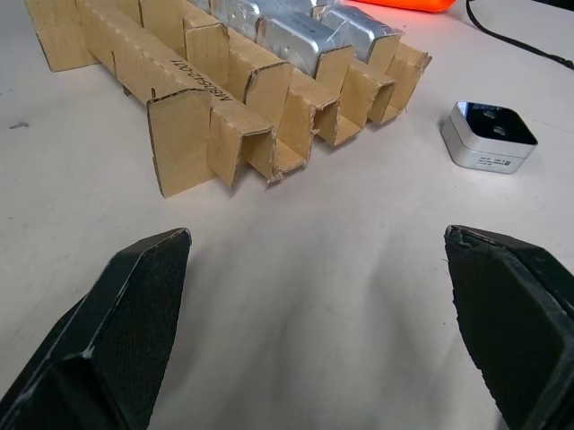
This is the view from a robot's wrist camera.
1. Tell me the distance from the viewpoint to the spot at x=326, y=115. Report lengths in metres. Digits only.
0.186
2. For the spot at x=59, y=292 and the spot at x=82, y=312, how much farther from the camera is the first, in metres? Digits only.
0.061
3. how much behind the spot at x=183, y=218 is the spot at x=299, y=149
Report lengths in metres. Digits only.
0.026
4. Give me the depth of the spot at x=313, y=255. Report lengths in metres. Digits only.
0.148
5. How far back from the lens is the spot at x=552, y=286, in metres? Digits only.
0.063
